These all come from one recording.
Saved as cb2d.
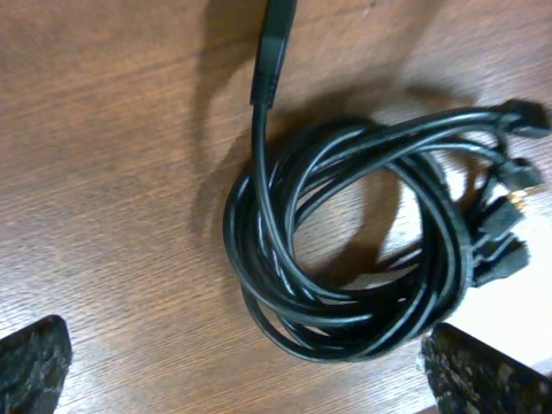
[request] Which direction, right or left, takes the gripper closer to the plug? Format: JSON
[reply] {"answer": "right"}
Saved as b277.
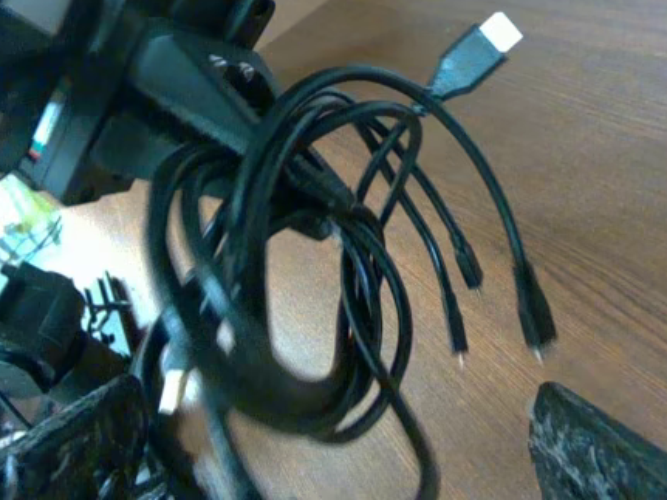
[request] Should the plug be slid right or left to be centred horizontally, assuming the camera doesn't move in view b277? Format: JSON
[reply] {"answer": "left"}
